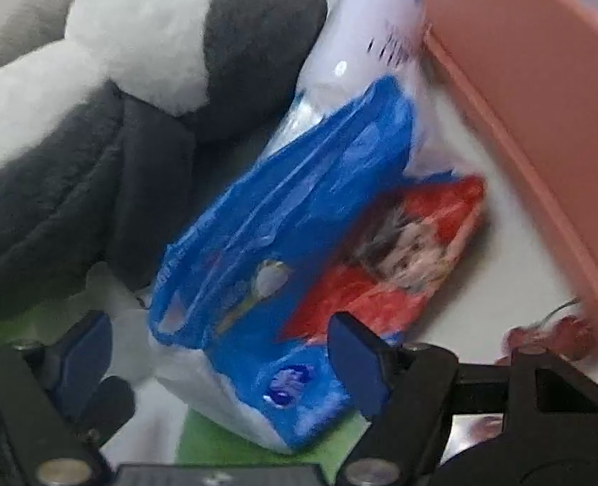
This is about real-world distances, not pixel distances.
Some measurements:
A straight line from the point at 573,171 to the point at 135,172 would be 0.20 meters long.
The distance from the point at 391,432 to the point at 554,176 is 0.15 meters.
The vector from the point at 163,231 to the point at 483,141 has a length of 0.17 meters.
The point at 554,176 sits 0.18 meters from the camera.
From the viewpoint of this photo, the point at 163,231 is 0.27 meters away.
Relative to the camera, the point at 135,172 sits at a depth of 0.25 meters.
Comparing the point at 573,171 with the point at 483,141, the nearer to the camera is the point at 573,171.
